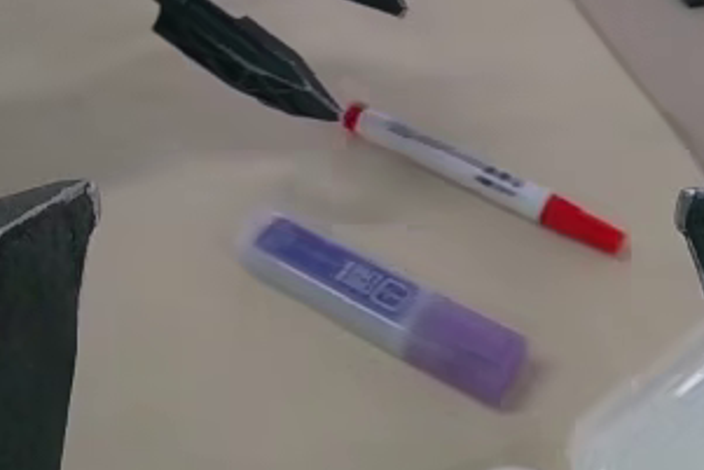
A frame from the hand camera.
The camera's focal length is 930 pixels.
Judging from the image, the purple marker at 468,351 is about 10.7 cm long.
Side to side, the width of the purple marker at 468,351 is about 2.5 cm.
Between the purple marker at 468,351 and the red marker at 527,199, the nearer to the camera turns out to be the purple marker.
